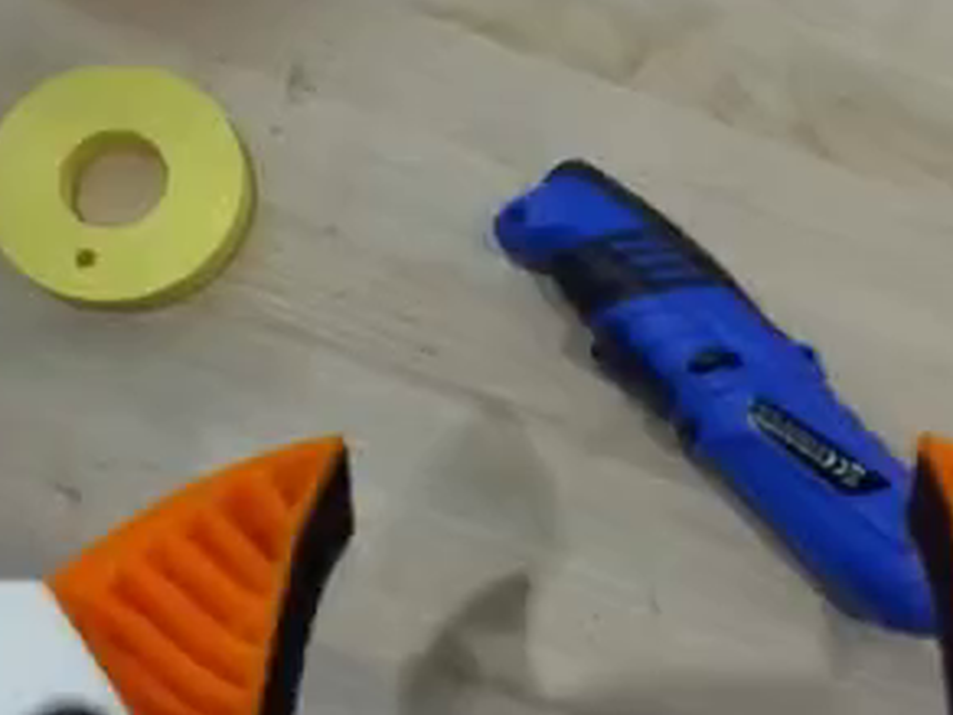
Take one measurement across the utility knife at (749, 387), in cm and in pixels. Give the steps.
Physical size ≈ 5.3 cm
Edge pixels: (686, 449), (799, 340)
Size in pixels = √((799 − 686)² + (449 − 340)²) = 157 px
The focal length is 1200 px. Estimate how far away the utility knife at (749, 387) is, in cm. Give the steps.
Depth = focal length × physical size / size in pixels = 1200 × 5.3 / 157 = 40.5 cm
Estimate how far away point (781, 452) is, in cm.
38.3
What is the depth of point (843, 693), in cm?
41.2
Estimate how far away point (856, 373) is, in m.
0.437
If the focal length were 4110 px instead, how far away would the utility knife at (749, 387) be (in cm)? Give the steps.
Depth = focal length × physical size / size in pixels = 4110 × 5.3 / 157 = 138.7 cm
